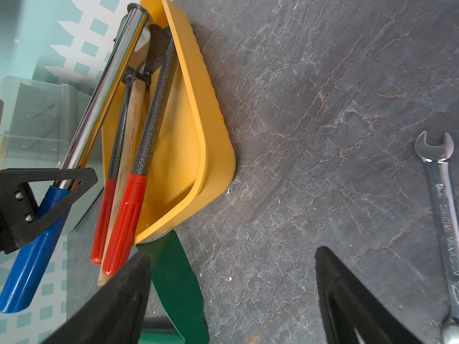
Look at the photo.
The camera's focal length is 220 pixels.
Question: Which appears later when sweeping across the photo from left to right, the flat green blade at pixel (174, 276) or the wrench at pixel (441, 198)?
Options: the flat green blade | the wrench
Answer: the wrench

Question: Suppose a straight sweep across the picture passes the blue grip at pixel (28, 259) and then the wrench at pixel (441, 198). Does it end on the right or left side?
Options: right | left
Answer: right

Question: A curtain is lowered over the photo from its top edge. Which of the flat green blade at pixel (174, 276) or the wrench at pixel (441, 198) gets covered first?
Options: the flat green blade | the wrench
Answer: the wrench

Question: Suppose someone rolled the blue grip at pixel (28, 259) directly at the flat green blade at pixel (174, 276). Would it head toward the left or right of the photo?
Options: right | left
Answer: right

Question: If the rule is 'grab the wrench at pixel (441, 198) unless it is closer to the camera than the flat green blade at pixel (174, 276)', should the wrench at pixel (441, 198) be grabbed?
Options: no | yes
Answer: no

Question: Relative to the wrench at pixel (441, 198), does the flat green blade at pixel (174, 276) belong to the foreground or the background of the shot?
Options: the foreground | the background
Answer: the background

